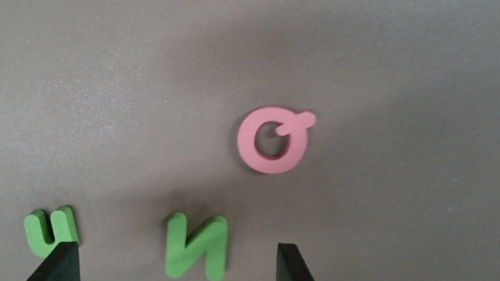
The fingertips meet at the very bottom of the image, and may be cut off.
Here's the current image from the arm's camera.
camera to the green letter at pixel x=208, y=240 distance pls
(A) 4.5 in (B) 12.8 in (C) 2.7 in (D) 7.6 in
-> D
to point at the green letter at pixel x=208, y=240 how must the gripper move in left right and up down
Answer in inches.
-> Right 0.5 in; up 0.0 in
